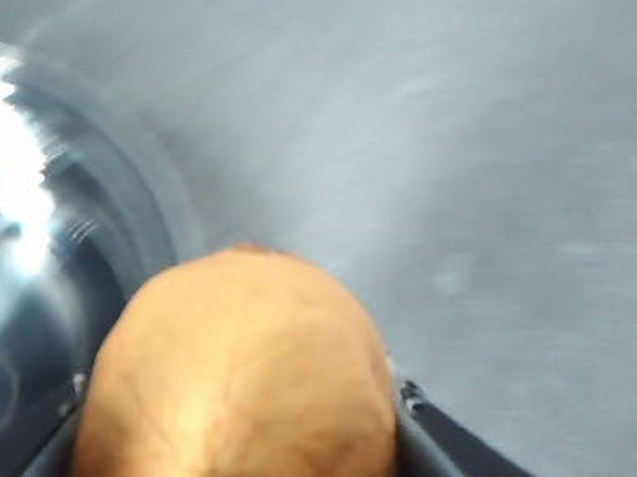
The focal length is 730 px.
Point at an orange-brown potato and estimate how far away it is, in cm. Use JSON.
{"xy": [233, 448], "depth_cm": 9.0}
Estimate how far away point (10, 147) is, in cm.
34.4
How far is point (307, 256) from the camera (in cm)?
46.2
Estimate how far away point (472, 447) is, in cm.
10.5
